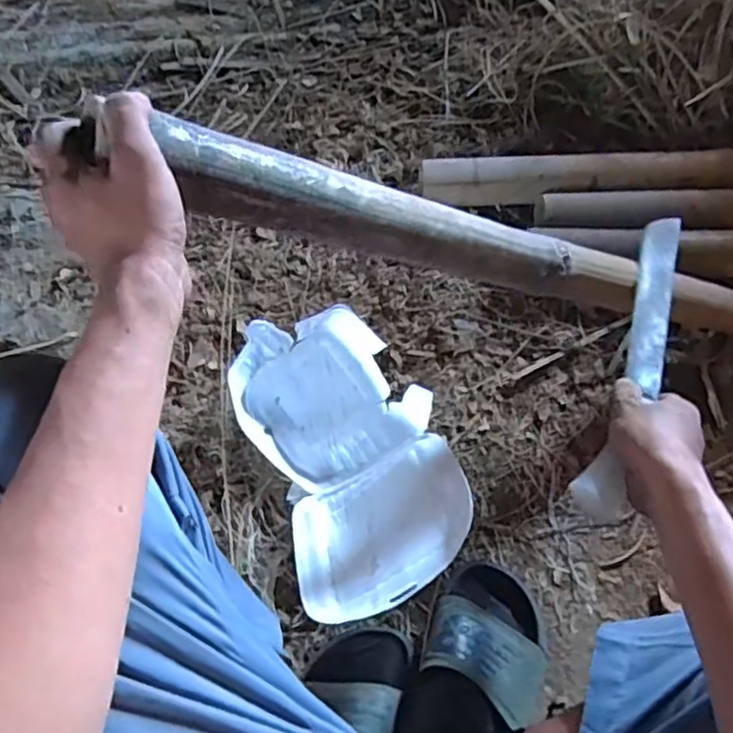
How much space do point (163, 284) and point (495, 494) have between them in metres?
0.524

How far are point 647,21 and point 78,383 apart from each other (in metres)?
1.067

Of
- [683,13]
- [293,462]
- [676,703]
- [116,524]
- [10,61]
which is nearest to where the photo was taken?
[116,524]

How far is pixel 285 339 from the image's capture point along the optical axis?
2.823ft

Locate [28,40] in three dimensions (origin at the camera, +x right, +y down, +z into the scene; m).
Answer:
(-0.611, -0.589, 1.240)

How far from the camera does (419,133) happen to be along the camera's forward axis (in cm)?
114.4

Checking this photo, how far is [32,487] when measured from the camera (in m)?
0.331

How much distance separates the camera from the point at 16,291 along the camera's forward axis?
37.87 inches

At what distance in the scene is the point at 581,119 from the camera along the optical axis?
3.739 feet

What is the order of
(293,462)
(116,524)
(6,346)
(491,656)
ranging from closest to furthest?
1. (116,524)
2. (491,656)
3. (293,462)
4. (6,346)

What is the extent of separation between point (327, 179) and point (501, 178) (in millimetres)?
554

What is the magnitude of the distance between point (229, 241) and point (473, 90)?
0.499 metres

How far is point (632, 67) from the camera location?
1.097 meters

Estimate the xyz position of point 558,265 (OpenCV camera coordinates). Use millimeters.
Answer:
(184, -97, 658)

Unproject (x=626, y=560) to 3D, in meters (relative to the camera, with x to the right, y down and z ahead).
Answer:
(0.292, 0.218, 0.770)

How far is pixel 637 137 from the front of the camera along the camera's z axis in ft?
3.690

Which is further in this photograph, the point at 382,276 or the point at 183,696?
the point at 382,276

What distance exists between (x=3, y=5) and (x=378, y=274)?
3.150 ft

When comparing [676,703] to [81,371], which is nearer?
[81,371]

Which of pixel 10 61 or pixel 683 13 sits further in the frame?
pixel 10 61

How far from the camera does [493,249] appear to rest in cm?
60.5

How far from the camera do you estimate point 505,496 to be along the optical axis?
799mm

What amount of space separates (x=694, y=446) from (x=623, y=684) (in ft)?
0.626
